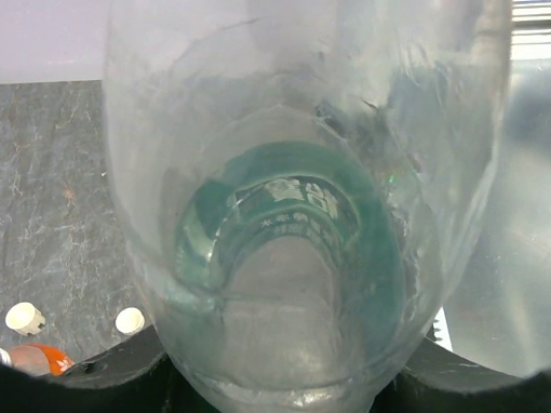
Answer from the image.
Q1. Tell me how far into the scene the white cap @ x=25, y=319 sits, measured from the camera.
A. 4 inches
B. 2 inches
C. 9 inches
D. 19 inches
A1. D. 19 inches

